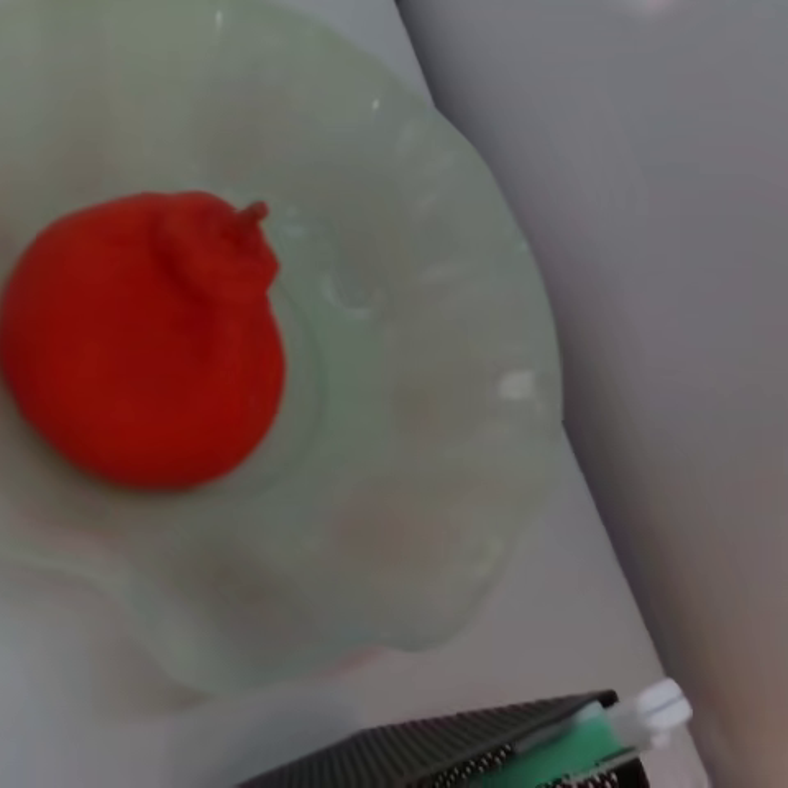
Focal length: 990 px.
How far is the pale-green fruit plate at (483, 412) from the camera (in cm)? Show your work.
True size ≈ 20.0 cm
Edges: (49, 567), (390, 72)
Apparent size = √((390 − 49)² + (567 − 72)²) = 601 px
Depth = focal length × true size ÷ apparent size = 990 × 20.0 ÷ 601 = 32.9 cm
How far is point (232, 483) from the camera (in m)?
0.316
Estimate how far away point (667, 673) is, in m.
0.400
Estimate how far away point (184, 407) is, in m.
0.269
